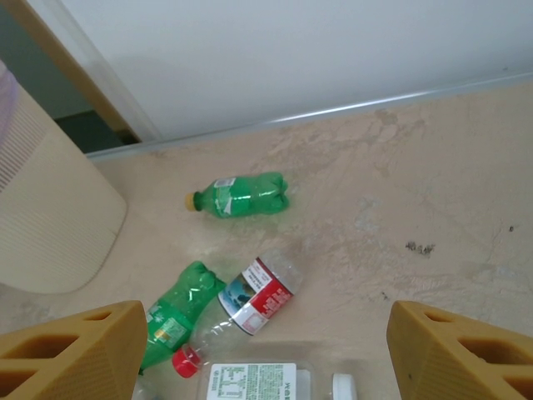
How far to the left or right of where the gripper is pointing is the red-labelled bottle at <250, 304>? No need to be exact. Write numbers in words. Left two centimetres
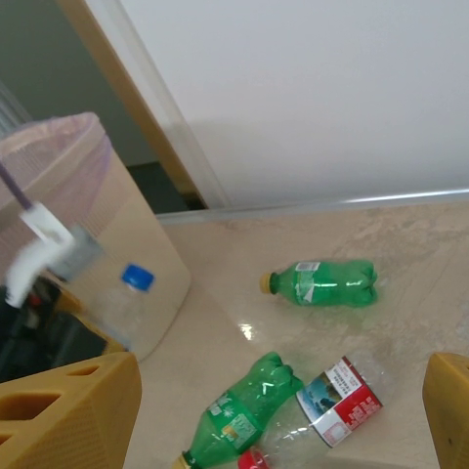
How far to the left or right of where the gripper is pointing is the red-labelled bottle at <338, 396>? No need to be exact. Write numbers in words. Right five centimetres
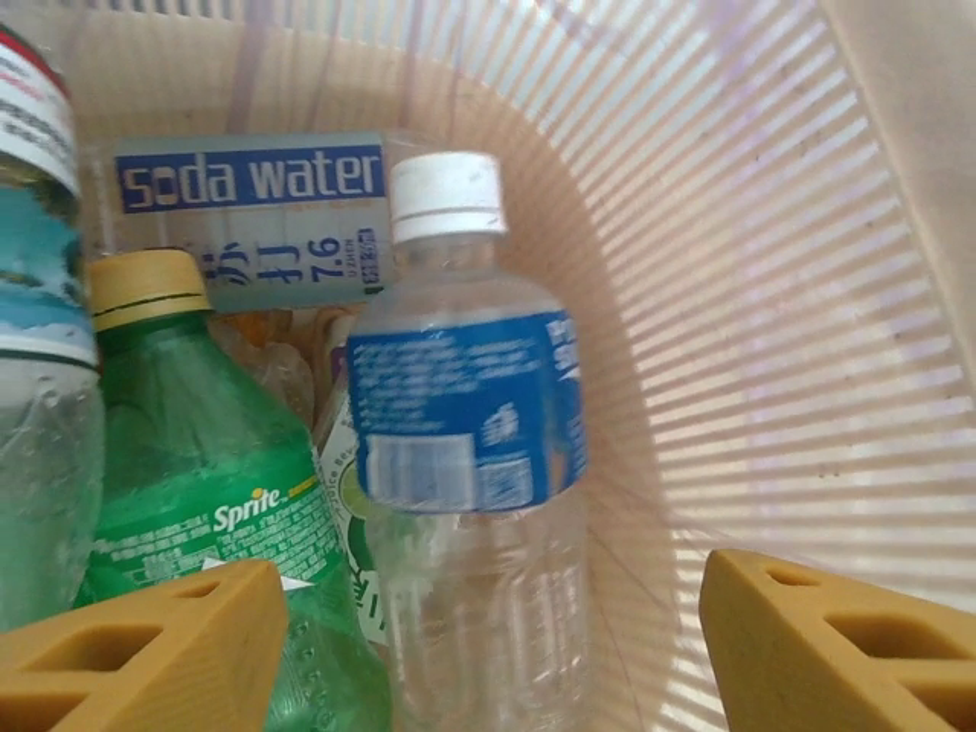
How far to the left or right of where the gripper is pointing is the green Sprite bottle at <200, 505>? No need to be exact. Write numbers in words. Left seven centimetres
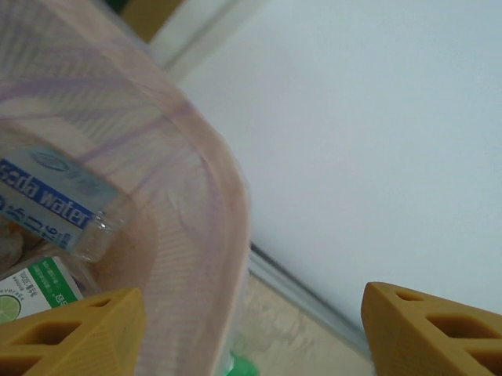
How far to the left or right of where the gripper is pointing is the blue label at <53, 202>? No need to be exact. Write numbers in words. Left fifteen centimetres
